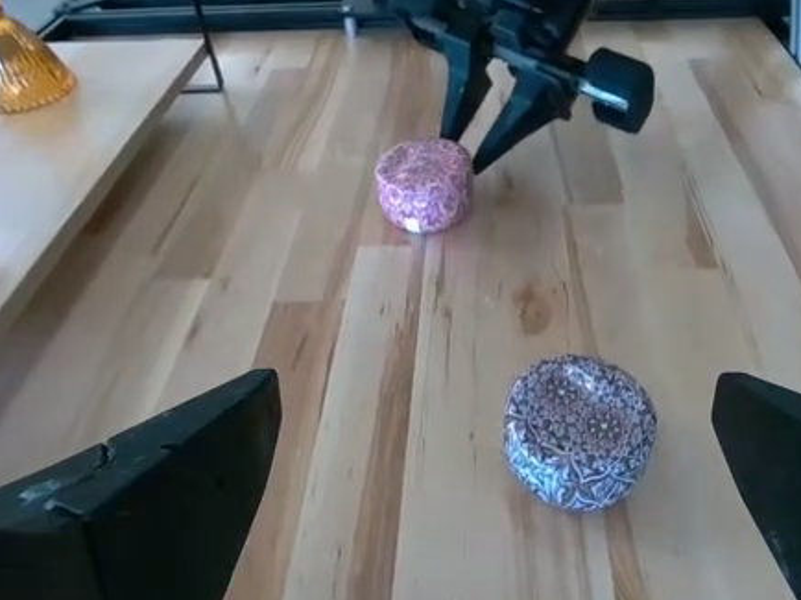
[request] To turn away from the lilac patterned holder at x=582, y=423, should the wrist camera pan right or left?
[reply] left
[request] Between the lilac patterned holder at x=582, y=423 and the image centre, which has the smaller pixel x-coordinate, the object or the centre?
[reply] the centre
